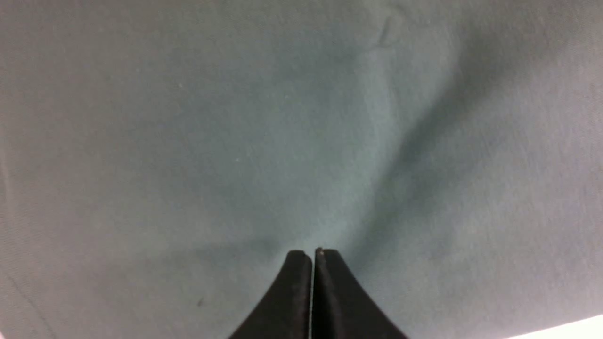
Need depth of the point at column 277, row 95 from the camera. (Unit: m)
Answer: 0.13
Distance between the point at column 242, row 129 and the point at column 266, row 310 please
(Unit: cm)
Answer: 7
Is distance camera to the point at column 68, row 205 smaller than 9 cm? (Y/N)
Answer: N
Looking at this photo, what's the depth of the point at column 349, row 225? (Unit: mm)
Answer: 146
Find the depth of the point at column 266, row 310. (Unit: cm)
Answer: 8
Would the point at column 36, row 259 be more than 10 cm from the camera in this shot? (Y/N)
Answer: Y
